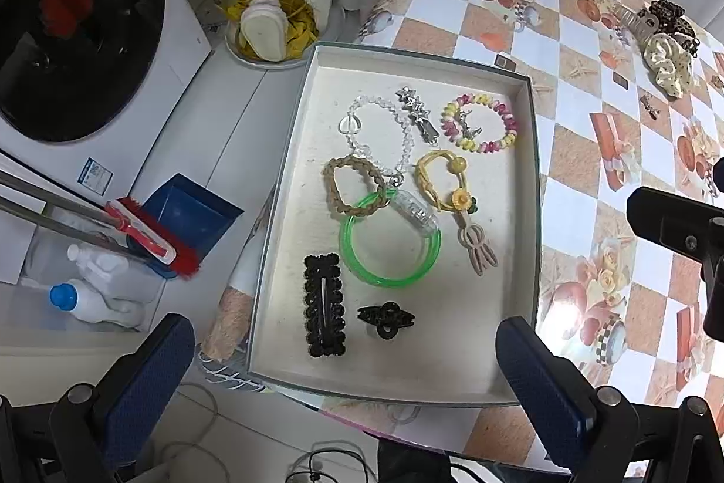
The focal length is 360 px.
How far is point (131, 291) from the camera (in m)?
0.754
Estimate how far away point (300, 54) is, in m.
1.019
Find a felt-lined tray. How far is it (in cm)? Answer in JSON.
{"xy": [442, 361], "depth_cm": 26.7}
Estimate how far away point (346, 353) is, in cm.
27.1
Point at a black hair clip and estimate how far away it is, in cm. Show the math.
Location: (324, 311)
Endpoints: (320, 255), (327, 355)
Span in the image = sqrt((327 - 320)^2 + (355 - 255)^2) = 100 px
Actual span ≈ 8.0 cm
Distance from the camera = focal length * actual span / span in the image = 360 * 8.0 / 100 = 28.8 cm
